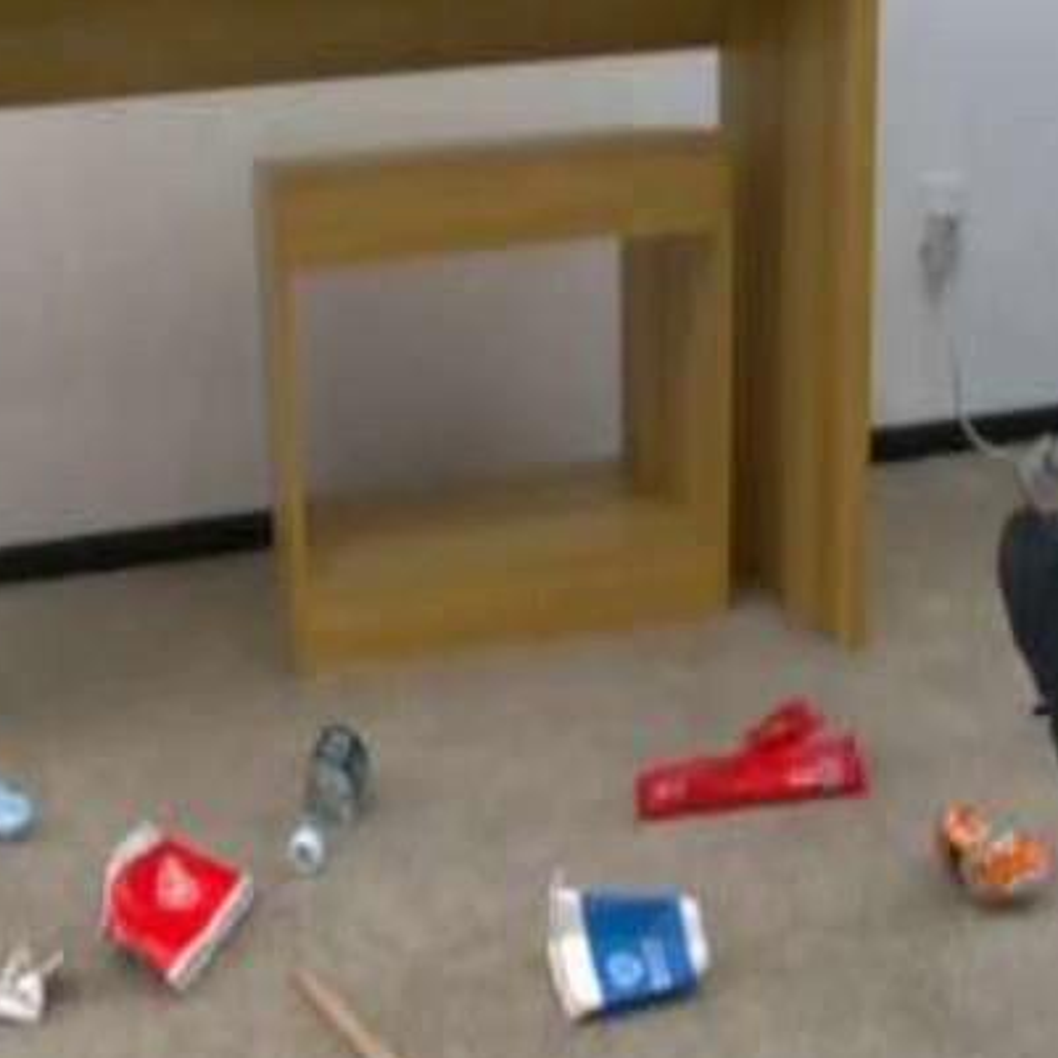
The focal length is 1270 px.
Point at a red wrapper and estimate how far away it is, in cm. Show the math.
Pixel: (183, 901)
Opposite edges: (130, 950), (202, 852)
Span in pixels = √((202 - 130)² + (950 - 852)²) = 122 px
Physical span ≈ 11.1 cm
Depth = focal length · physical span / span in pixels = 1270 · 11.1 / 122 = 115.5 cm
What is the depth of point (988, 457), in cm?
218.5
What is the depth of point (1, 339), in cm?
194.5
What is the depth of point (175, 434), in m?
2.008
